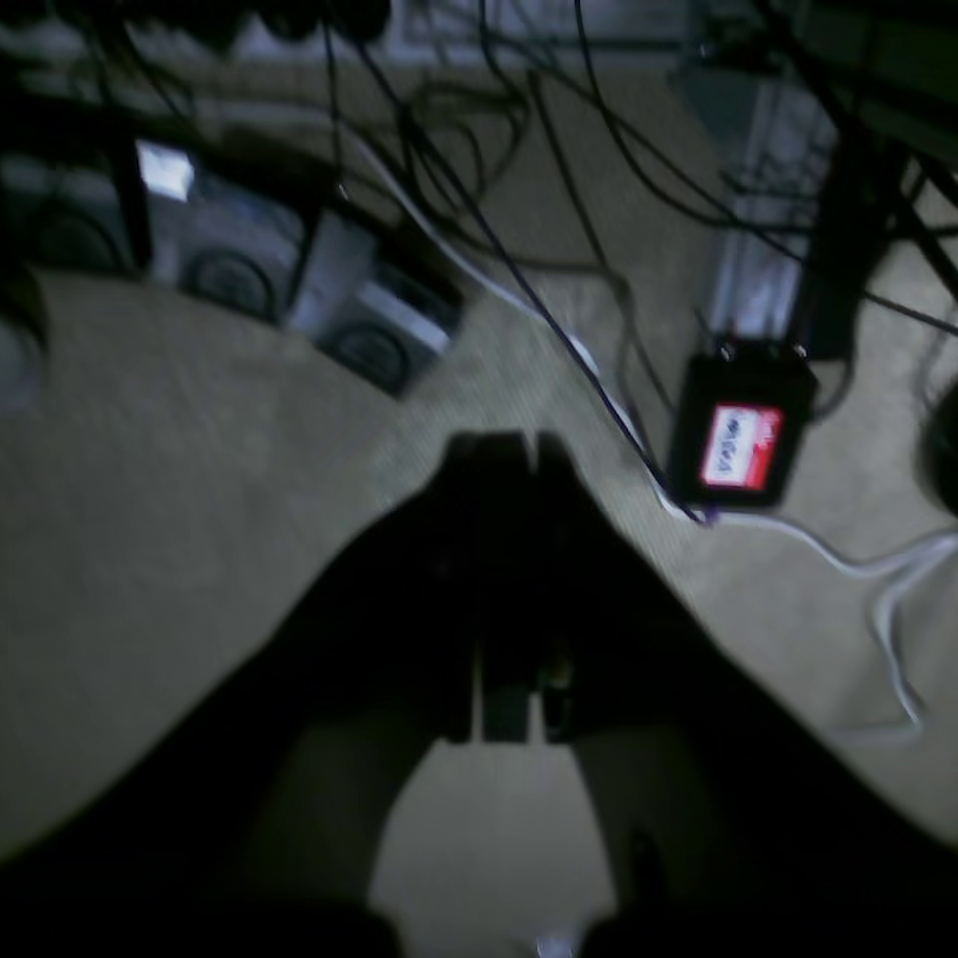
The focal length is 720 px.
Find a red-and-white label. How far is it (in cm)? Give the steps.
Pixel: (740, 445)
Edge pixels: (708, 439), (773, 454)
Size in the image = sqrt((773 - 708)**2 + (454 - 439)**2) = 67 px
Actual size ~ 5.0 cm
Distance = focal length * actual size / size in the image = 720 * 5.0 / 67 = 53.7 cm
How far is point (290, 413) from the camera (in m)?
0.67
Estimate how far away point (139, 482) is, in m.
0.73
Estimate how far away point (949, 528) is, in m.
0.73
